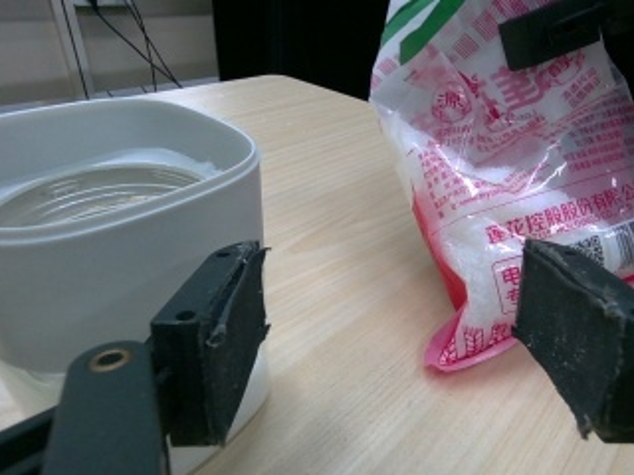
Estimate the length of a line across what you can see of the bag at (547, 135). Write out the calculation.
Real size ≈ 12.4 cm
Endpoints: (406, 193), (633, 101)
Size in pixels = √((633 − 406)² + (193 − 101)²) = 245 px
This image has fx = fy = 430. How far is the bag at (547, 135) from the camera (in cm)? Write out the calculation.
Depth = focal length × real size / size in pixels = 430 × 12.4 / 245 = 21.8 cm
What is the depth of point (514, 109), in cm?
21.8
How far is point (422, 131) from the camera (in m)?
0.227
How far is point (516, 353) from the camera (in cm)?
20.3
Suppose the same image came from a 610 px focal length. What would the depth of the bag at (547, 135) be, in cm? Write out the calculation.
Depth = focal length × real size / size in pixels = 610 × 12.4 / 245 = 30.9 cm
